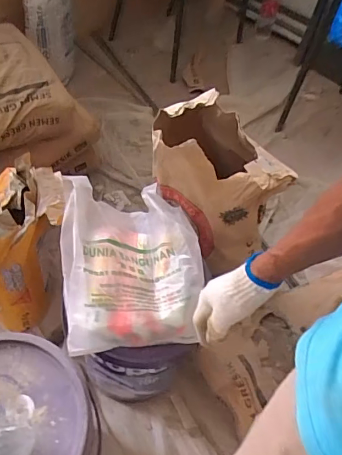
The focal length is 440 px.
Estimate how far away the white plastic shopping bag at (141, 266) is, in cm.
86.7
